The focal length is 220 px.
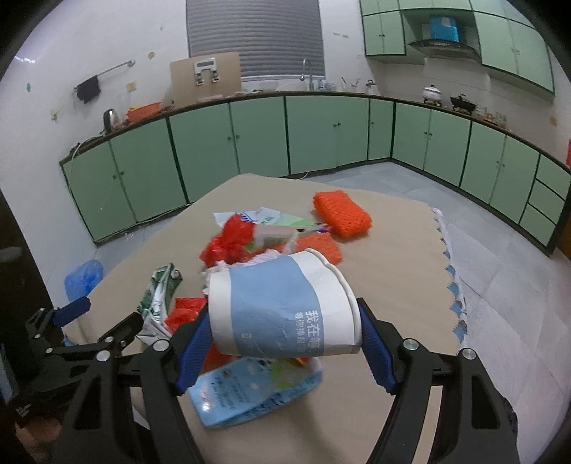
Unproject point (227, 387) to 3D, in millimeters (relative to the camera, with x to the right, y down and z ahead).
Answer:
(-50, 124, 154)

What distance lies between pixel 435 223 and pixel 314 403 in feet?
1.269

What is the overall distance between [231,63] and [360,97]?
3.952 ft

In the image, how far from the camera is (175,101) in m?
1.244

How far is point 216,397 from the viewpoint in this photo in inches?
5.75

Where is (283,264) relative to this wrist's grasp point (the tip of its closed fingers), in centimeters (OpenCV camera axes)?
(-0.2, -2.4, 0.3)

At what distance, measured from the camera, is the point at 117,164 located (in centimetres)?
110.2

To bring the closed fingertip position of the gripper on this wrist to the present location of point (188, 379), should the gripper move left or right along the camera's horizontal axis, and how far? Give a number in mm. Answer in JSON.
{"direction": "left", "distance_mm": 39}

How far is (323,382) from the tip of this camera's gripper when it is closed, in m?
0.115

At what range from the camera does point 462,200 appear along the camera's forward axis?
4.970 ft

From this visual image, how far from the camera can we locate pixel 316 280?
4.66 inches

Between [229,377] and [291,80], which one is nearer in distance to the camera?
[229,377]

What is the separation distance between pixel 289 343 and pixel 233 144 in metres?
1.610

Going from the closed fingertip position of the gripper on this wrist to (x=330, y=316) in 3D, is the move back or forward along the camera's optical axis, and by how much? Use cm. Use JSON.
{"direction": "back", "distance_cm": 2.8}

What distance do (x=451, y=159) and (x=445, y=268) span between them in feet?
6.660

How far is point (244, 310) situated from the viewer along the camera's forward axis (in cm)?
10.3

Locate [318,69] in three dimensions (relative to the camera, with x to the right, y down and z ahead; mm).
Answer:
(360, -1898, 1816)

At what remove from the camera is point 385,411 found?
0.143 m

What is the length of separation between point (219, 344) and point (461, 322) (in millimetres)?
279

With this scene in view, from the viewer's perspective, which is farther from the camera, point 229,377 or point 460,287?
point 460,287

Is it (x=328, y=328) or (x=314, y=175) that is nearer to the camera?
(x=328, y=328)

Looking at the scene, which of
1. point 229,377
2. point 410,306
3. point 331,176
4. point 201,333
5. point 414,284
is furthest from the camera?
point 331,176

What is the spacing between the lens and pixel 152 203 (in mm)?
1391

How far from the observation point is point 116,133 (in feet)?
3.247

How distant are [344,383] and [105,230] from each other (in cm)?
183.8

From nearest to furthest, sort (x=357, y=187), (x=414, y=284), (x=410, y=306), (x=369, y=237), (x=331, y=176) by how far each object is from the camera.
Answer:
1. (x=410, y=306)
2. (x=414, y=284)
3. (x=369, y=237)
4. (x=357, y=187)
5. (x=331, y=176)

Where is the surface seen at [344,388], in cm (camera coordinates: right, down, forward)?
(5.6, 13.9, 17.2)
